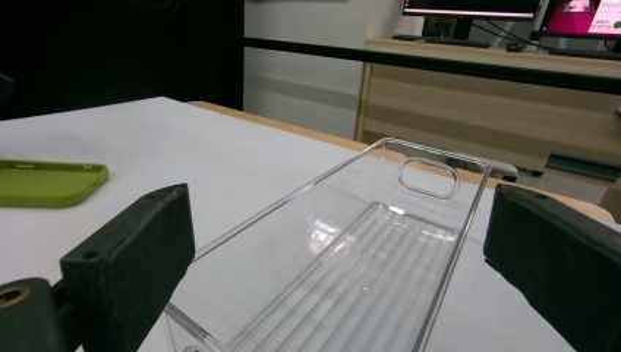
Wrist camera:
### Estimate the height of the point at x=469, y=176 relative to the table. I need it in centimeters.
5.7 cm.

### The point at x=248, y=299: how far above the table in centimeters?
1.5 cm.

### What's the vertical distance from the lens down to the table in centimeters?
16.6 cm.

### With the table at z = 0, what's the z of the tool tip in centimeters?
11.3 cm.

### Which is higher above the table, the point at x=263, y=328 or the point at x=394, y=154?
The point at x=394, y=154.

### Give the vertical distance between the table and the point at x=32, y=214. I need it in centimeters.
0.0 cm.

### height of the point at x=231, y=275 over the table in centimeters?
4.1 cm.

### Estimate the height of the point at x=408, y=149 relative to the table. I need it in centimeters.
6.9 cm.

